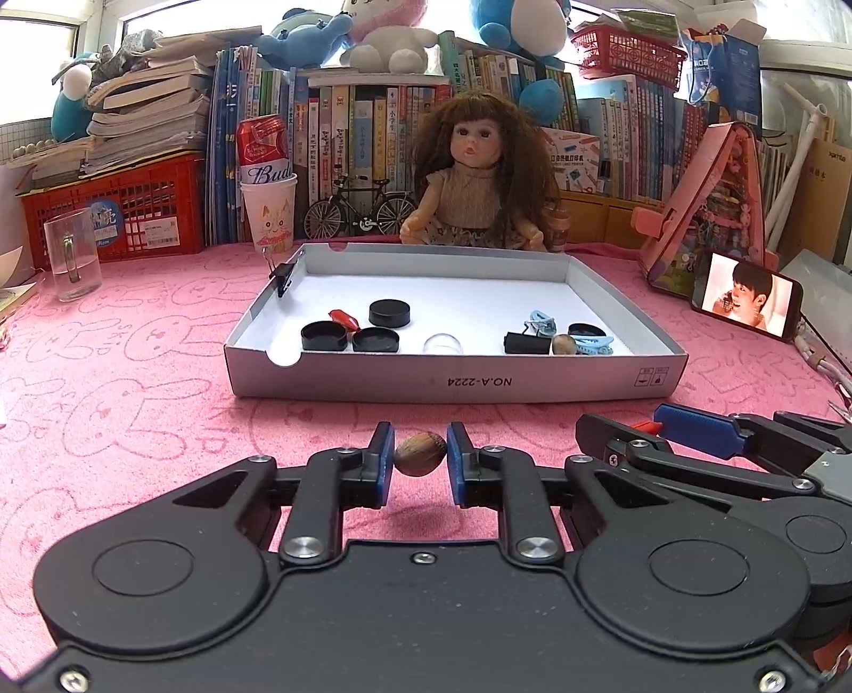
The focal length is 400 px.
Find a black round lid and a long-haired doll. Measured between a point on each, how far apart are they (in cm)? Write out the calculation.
Black round lid: pixel (388, 311), depth ≈ 31.8 cm
Long-haired doll: pixel (483, 169), depth ≈ 47.1 cm
Difference in the image plane ≈ 21.8 cm
Depth difference = 47.1 - 31.8 = 15.3 cm
Total distance = √(difference in the image plane² + depth difference²) = √(21.8² + 15.3²) = 26.6 cm
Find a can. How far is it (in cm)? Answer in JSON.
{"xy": [261, 138], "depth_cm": 42.0}
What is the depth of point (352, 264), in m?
0.424
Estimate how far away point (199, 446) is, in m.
0.186
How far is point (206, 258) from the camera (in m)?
0.482
